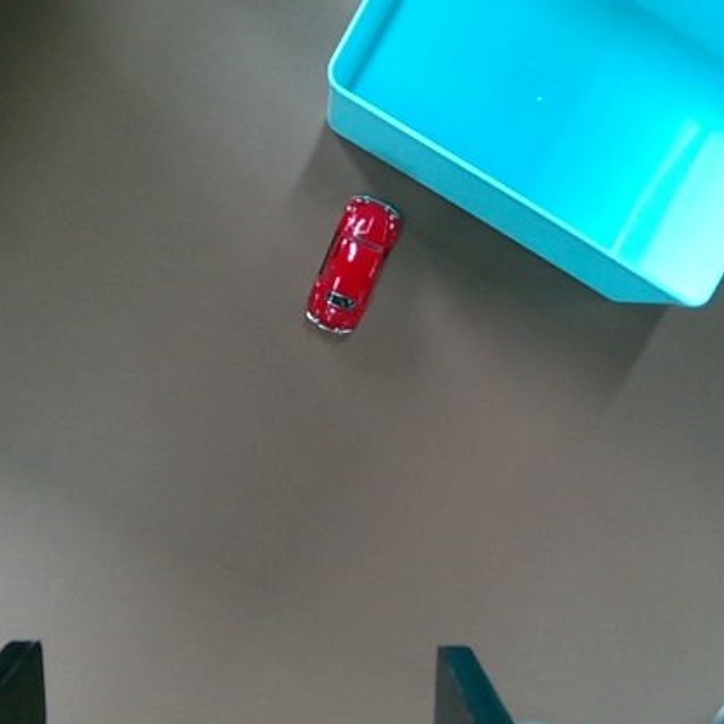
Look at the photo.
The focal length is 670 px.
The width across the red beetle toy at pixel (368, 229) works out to 0.04 m.
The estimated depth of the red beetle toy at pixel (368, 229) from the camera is 0.53 m.
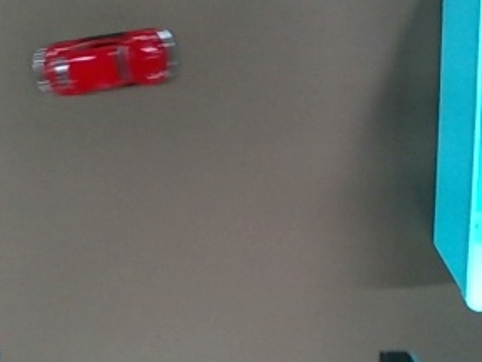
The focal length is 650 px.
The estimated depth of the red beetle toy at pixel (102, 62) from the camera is 0.53 m.
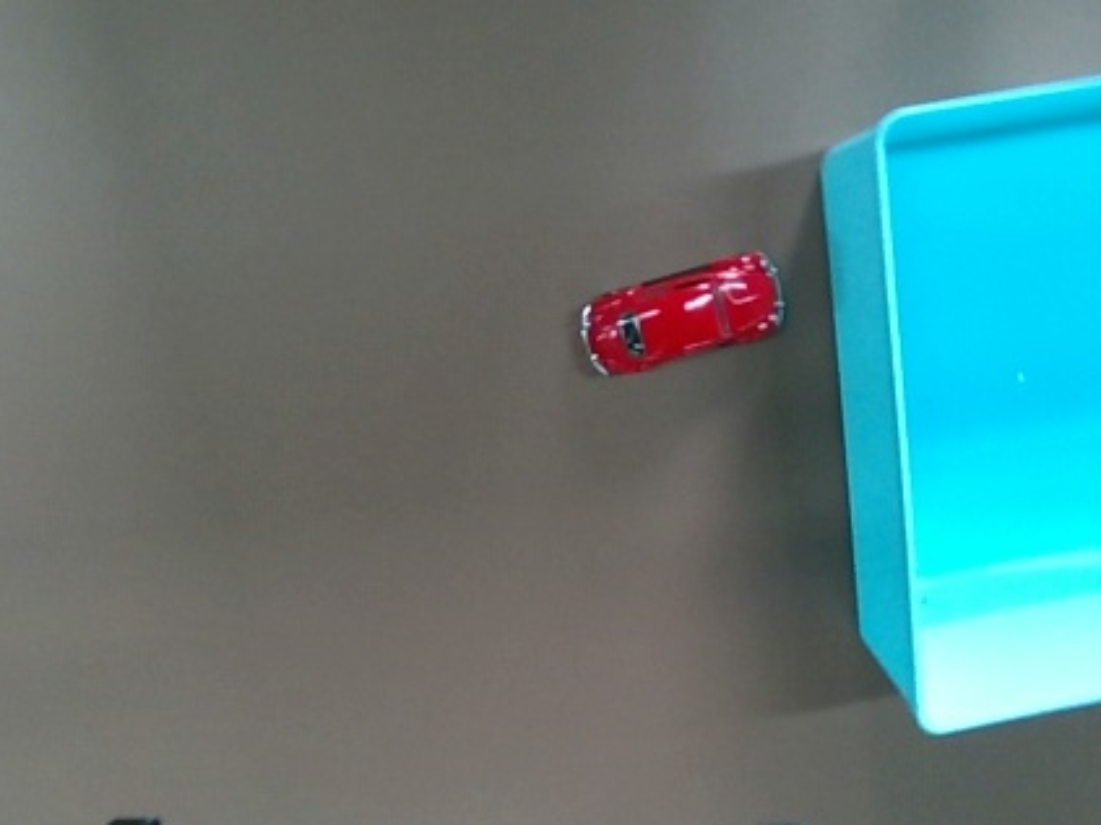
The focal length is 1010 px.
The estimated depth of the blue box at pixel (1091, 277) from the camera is 0.59 m.
